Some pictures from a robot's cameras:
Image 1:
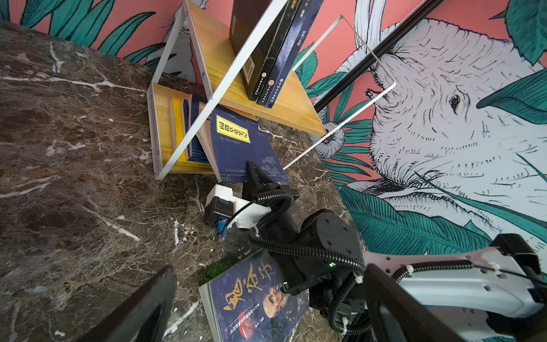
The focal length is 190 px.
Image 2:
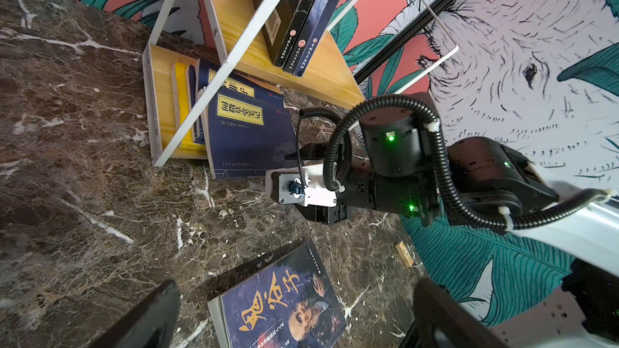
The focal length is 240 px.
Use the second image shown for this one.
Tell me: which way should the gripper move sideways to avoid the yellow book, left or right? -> right
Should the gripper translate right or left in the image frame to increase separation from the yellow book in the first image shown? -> right
